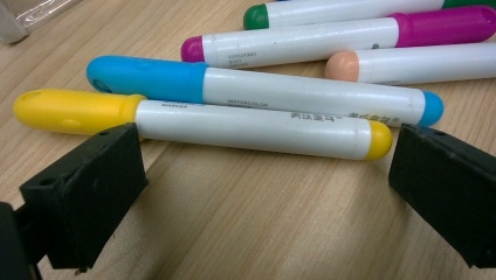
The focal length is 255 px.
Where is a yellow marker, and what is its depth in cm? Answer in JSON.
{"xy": [234, 125], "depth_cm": 8.7}
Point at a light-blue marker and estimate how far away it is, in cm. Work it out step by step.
Pixel: (263, 90)
Edge pixels: (87, 71), (443, 109)
Size in pixels = √((443 - 87)² + (109 - 71)²) = 358 px
Actual size ≈ 13.3 cm
Distance = focal length · actual size / size in pixels = 255 · 13.3 / 358 = 9.5 cm
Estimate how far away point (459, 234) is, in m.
0.06
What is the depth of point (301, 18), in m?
0.11
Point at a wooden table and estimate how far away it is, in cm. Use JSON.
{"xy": [263, 232], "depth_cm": 8.8}
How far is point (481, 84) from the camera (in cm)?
11.2
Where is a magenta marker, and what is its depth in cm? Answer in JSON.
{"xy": [339, 37], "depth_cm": 10.3}
